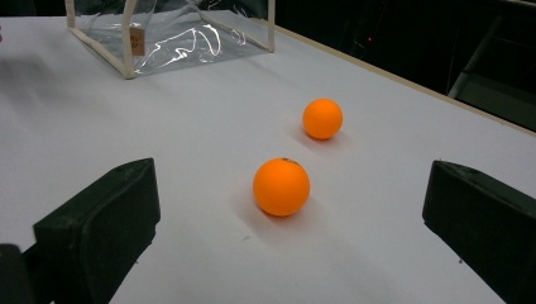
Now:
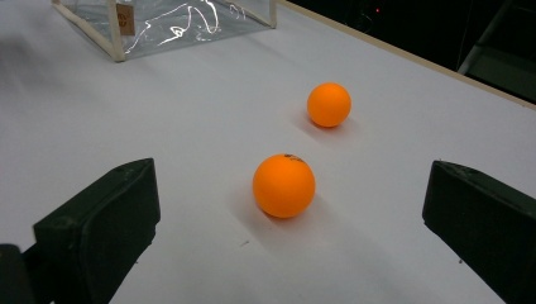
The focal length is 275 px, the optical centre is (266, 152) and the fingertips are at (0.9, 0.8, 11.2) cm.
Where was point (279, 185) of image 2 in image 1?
[277, 185]
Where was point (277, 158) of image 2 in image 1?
[275, 161]
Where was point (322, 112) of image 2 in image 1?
[317, 124]
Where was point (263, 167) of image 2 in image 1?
[263, 169]
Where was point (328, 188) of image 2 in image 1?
[322, 191]
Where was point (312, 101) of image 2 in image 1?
[307, 115]
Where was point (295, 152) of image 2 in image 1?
[291, 157]
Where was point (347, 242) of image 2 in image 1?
[340, 239]
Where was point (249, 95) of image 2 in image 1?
[248, 110]
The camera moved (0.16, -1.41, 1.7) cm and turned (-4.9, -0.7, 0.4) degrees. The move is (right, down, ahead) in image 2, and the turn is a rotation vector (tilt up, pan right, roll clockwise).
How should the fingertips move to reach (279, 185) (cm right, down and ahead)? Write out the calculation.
Match in image 1: (277, 185)
Lens distortion: small
Without the rotation = (277, 185) rotated by (4.9, 0.7, -0.4) degrees = (280, 161)
Disparity in y = 161 - 185 = -24 px
Pixels from centre = 161 - 152 = 9 px
Depth = (focal length × move down - pixels from centre × move ahead) / disparity = (275 × (-1.41) - 9 × 1.7) / (-24) = (-387.75 - 15.3) / (-24) = -403.05 / (-24) = 16.8 cm
Right of the camera = (x - centre x) × depth / focal length = (279 - 266) × 16.8 / 275 = 0.8 cm
Down from the camera = (y - centre y) × depth / focal length = (185 - 152) × 16.8 / 275 = 2.0 cm
From the fingertips = (right, down, depth) - fingertips = (0.8, 2.0, 16.8) - (0.9, 0.8, 11.2) = (-0.1, 1.2, 5.6) cm
Between the fingers? no
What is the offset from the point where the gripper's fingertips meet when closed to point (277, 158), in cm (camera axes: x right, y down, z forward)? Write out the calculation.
Match in image 1: (275, 161)
Lens distortion: small
Without the rotation = (275, 161) rotated by (4.9, 0.7, -0.4) degrees = (278, 137)
Disparity in y = 137 - 158 = -21 px
Pixels from centre = 137 - 152 = -15 px
Depth = (focal length × move down - pixels from centre × move ahead) / disparity = (275 × (-1.41) - (-15) × 1.7) / (-21) = (-387.75 - (-25.5)) / (-21) = -362.25 / (-21) = 17.2 cm
Right of the camera = (x - centre x) × depth / focal length = (277 - 266) × 17.2 / 275 = 0.7 cm
Down from the camera = (y - centre y) × depth / focal length = (158 - 152) × 17.2 / 275 = 0.4 cm
From the fingertips = (right, down, depth) - fingertips = (0.7, 0.4, 17.2) - (0.9, 0.8, 11.2) = (-0.2, -0.4, 6.0) cm
Between the fingers? no
